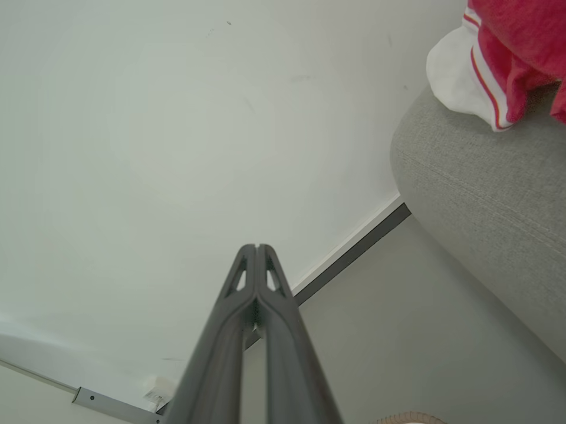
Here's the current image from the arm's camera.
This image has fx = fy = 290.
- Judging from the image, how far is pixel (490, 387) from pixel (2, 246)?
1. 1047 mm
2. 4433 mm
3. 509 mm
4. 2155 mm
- 1. 1047 mm
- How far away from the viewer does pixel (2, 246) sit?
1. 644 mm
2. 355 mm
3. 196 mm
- 1. 644 mm
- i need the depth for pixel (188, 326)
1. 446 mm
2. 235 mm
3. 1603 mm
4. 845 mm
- 4. 845 mm
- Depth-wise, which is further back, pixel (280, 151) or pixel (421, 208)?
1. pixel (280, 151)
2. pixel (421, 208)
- 1. pixel (280, 151)
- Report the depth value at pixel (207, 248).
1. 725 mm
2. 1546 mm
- 1. 725 mm
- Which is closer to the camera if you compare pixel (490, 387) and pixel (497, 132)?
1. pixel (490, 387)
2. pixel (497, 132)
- 2. pixel (497, 132)
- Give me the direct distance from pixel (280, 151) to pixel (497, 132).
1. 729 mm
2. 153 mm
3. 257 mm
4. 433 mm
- 4. 433 mm
